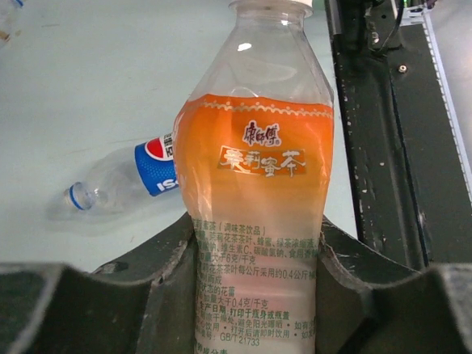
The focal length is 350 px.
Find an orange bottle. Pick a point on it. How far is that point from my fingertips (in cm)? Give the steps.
Where the fingertips would meet: pixel (256, 202), depth ≈ 14.9 cm
Orange bottle: pixel (254, 124), depth ≈ 9.4 cm
Forward = object depth - fingertip depth = 9.4 - 14.9 = -5.5 cm
Right of the fingertips ≈ 0.0 cm
Down from the fingertips ≈ -2.8 cm
Straight-line distance = √(forward² + right² + down²) = √((-5.5)² + 0.0² + (-2.8)²) = 6.2 cm
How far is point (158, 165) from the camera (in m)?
0.350
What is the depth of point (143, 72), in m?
0.452
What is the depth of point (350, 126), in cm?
41.1
